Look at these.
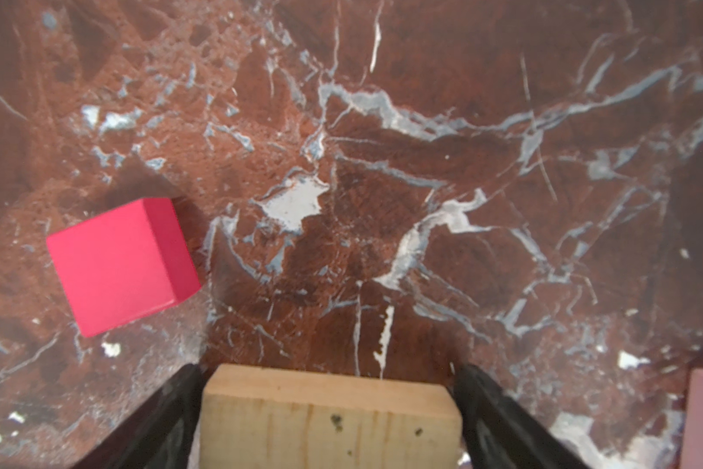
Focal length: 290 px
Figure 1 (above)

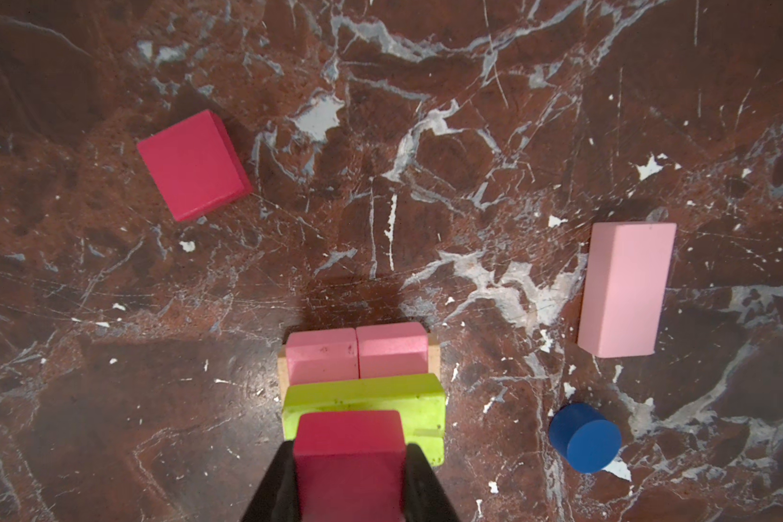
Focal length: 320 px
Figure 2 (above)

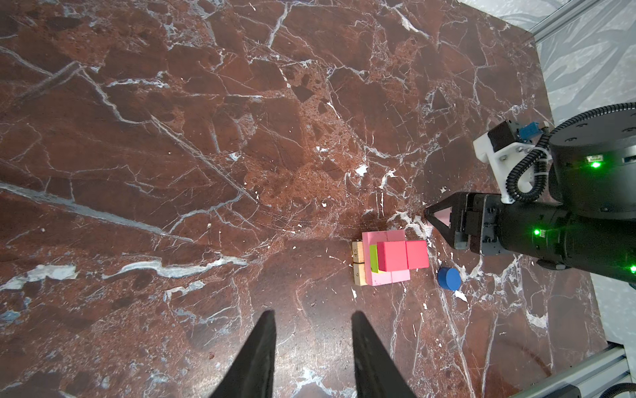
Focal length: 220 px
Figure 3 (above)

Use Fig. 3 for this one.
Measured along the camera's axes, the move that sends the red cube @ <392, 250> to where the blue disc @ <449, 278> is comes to 11.2 cm to the right, 5.5 cm down and 8.0 cm forward.
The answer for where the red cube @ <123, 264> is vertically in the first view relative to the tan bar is up.
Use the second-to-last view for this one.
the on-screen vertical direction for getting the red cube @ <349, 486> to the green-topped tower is up
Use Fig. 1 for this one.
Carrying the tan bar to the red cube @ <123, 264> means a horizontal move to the left in the frame.
